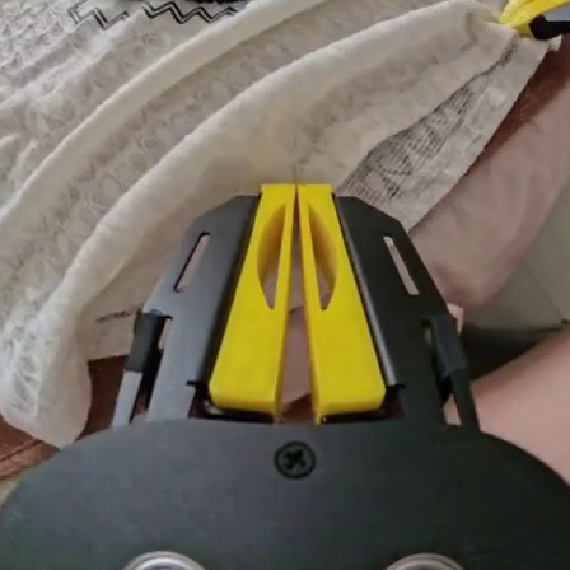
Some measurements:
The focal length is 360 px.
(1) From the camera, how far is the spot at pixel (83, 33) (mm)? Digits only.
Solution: 237
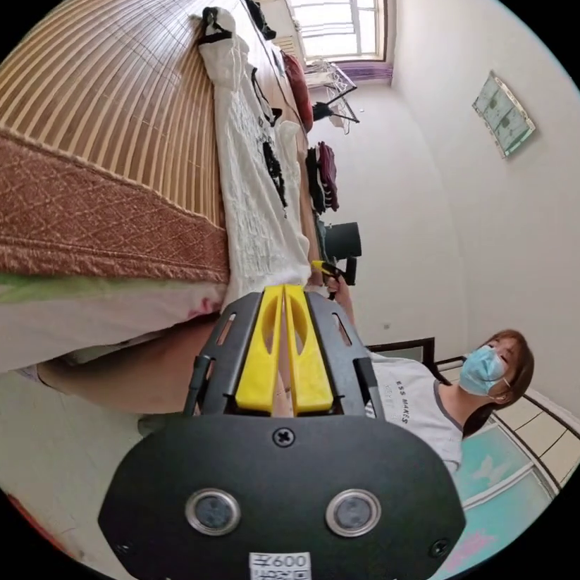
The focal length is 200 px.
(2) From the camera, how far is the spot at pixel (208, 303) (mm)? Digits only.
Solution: 250
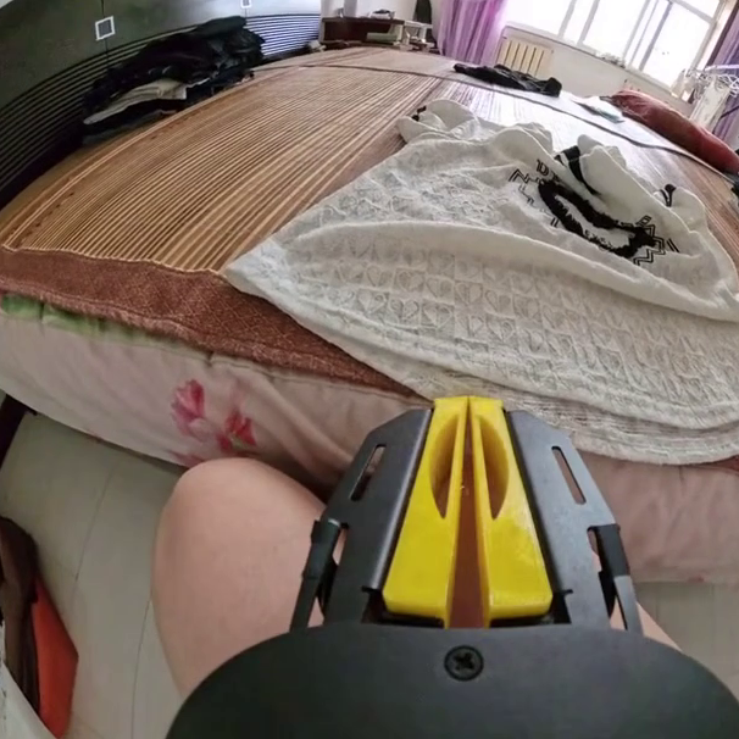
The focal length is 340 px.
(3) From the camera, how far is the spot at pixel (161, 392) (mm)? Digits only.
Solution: 273
